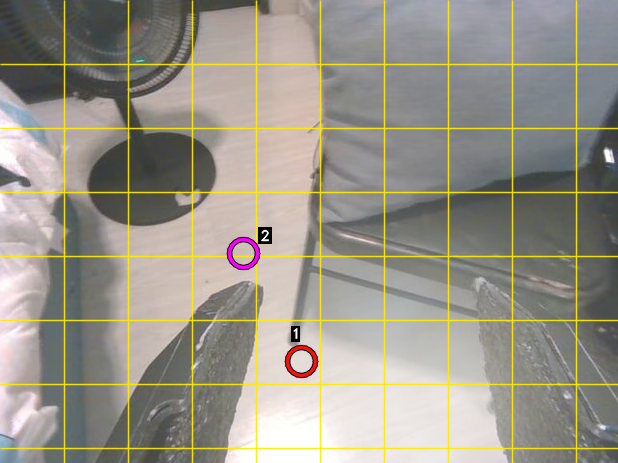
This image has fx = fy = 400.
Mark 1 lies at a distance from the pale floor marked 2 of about 28 centimetres.
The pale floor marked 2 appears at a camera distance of 91 centimetres.
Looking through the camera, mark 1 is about 78 centimetres away.
